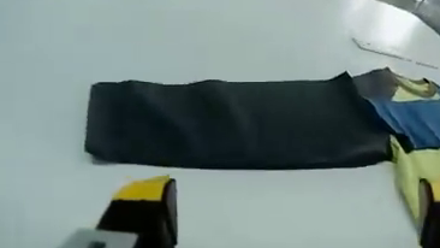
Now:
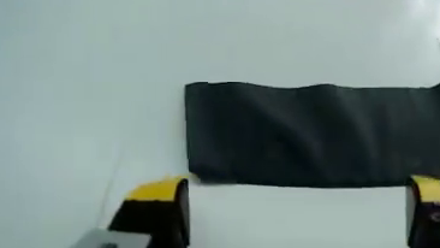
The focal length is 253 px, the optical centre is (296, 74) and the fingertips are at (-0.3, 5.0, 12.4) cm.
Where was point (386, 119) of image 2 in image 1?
[270, 109]
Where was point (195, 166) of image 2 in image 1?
[90, 154]
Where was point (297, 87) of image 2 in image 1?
[188, 83]
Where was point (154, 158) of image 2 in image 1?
[55, 151]
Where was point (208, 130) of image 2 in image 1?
[103, 124]
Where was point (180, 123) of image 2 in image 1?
[84, 119]
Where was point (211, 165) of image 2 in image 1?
[102, 152]
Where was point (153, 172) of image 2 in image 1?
[52, 164]
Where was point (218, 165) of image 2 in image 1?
[108, 152]
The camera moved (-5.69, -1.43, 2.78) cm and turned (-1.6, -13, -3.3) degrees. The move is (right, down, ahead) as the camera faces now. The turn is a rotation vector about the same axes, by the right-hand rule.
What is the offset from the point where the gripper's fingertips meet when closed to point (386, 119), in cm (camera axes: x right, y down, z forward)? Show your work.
In image 1: (270, 109)
Lens distortion: too large to triangulate
Estimated depth ≈ 23.5 cm
Right of the camera ≈ 8.9 cm
Down from the camera ≈ 4.5 cm
Offset = (right, down, depth) - fingertips = (8.9, 4.5, 23.5) - (-0.3, 5.0, 12.4) = (9.2, -0.5, 11.1) cm
Is that point where the fingertips would close? no
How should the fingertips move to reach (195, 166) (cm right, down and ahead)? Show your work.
In image 1: (90, 154)
Lens distortion: too large to triangulate
Estimated depth ≈ 14.6 cm
Right of the camera ≈ -6.5 cm
Down from the camera ≈ 6.0 cm
Offset = (right, down, depth) - fingertips = (-6.5, 6.0, 14.6) - (-0.3, 5.0, 12.4) = (-6.2, 1.0, 2.2) cm
Is that point where the fingertips would close? no
